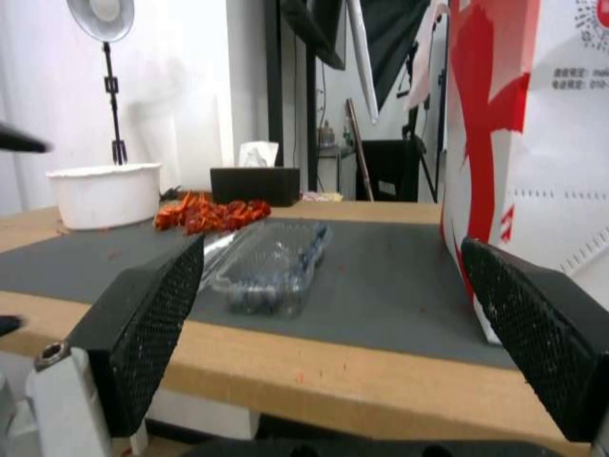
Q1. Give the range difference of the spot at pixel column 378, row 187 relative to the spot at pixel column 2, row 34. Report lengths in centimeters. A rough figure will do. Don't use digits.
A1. One hundred seventy-seven centimetres

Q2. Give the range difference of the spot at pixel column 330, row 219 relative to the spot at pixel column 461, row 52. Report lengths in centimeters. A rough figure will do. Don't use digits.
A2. Thirty-six centimetres

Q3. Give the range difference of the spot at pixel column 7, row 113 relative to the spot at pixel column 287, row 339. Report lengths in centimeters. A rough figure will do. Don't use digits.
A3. Eighty-two centimetres

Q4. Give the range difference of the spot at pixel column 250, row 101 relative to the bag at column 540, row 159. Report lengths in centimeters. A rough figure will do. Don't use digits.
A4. Seventy-nine centimetres

